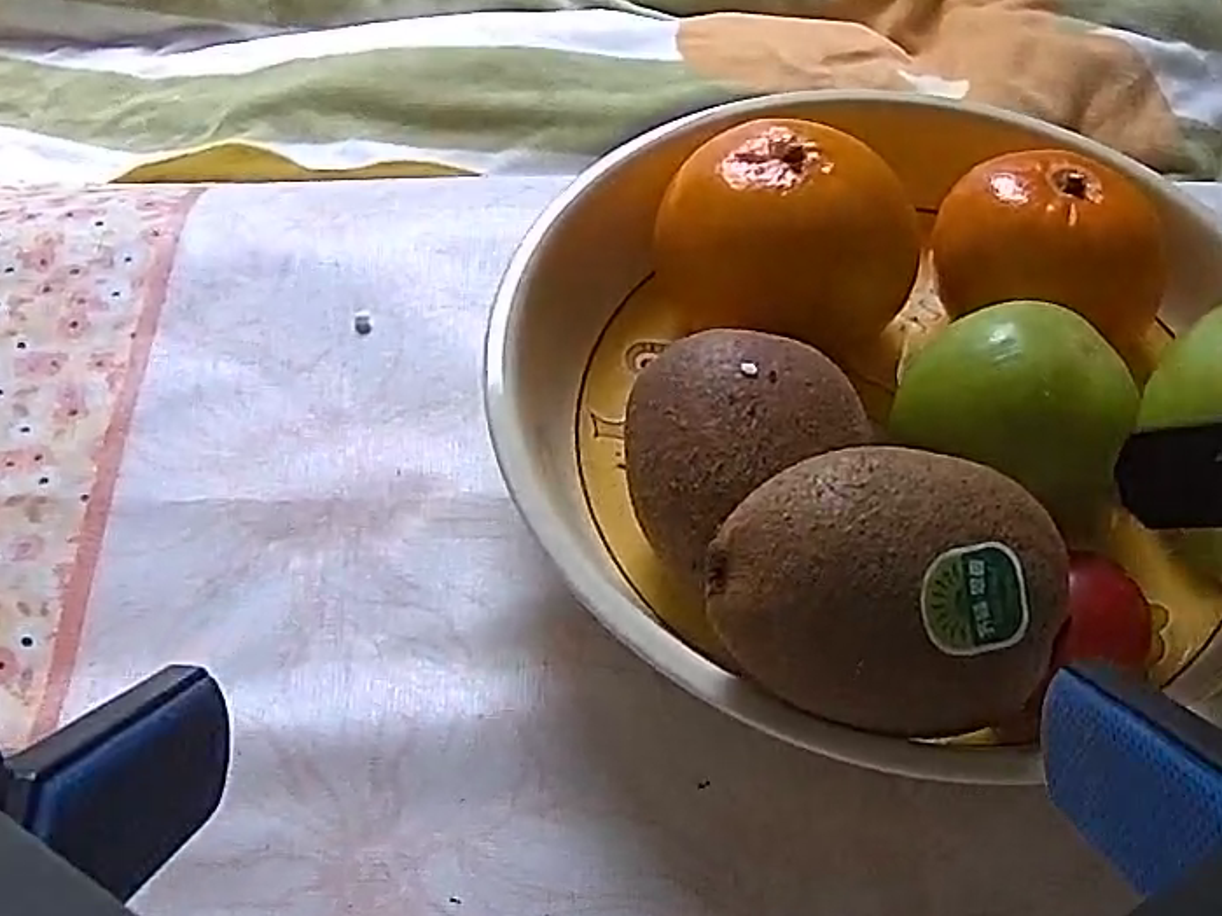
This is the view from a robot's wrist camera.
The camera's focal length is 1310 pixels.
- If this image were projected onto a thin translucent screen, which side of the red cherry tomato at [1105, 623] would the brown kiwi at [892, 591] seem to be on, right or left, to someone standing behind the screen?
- Right
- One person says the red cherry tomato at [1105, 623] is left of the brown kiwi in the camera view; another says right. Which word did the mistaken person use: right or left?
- Left
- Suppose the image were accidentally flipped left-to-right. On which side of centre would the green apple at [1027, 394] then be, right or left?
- Left
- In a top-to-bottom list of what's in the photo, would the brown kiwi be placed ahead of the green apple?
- No
